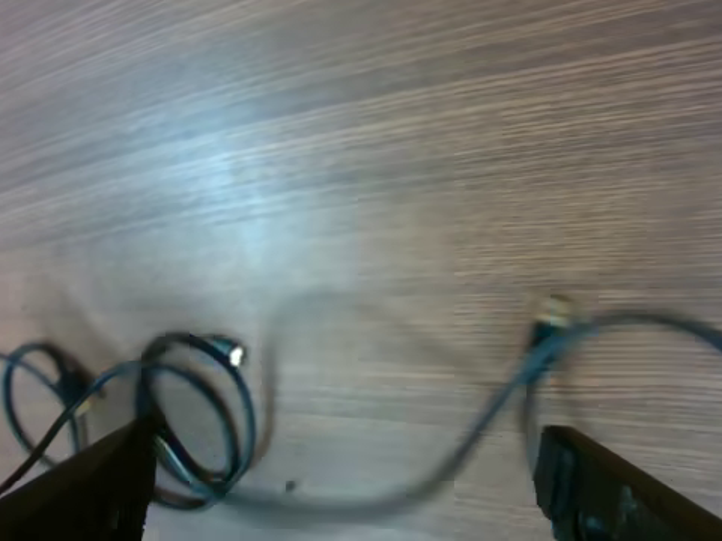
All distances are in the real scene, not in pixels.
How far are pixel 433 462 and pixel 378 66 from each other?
0.205 m

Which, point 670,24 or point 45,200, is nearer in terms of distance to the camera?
point 670,24

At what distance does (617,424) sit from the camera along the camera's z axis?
223mm

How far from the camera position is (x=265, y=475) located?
0.300m

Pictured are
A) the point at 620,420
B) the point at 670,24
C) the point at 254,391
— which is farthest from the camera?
the point at 254,391

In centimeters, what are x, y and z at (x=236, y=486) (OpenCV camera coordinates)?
(-7.9, 13.8, 30.9)

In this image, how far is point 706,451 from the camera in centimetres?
21.2

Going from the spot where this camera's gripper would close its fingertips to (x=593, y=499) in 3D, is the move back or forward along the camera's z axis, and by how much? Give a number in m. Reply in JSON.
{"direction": "back", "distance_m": 0.017}

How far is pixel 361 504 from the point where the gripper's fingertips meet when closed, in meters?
0.208

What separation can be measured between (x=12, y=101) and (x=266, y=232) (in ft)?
0.731

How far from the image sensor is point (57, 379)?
0.357 metres

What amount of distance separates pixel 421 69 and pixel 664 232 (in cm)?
13.0

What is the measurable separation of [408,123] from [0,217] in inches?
12.44

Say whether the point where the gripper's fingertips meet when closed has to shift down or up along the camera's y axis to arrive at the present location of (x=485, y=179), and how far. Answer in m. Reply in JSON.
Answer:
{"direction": "up", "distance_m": 0.077}

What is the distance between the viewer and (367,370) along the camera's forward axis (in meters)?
0.265

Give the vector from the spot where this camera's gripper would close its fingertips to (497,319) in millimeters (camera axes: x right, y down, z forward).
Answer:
(67, -11, 142)

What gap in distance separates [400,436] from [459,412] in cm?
3.6

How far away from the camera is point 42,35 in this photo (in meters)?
0.317

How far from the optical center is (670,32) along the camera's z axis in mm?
196

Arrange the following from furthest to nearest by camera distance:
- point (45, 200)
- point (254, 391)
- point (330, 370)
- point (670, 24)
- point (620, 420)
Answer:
point (45, 200) → point (254, 391) → point (330, 370) → point (620, 420) → point (670, 24)

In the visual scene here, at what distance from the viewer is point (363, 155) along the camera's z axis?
249 mm

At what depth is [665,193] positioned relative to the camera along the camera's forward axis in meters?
0.204

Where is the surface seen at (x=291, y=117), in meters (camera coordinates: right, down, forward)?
(-0.038, -0.082, 0.261)

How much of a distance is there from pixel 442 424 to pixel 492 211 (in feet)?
0.368

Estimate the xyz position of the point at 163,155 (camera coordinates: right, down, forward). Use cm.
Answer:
(-12.1, -7.0, 29.5)

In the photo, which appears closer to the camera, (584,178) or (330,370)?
(584,178)

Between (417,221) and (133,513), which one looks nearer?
(133,513)
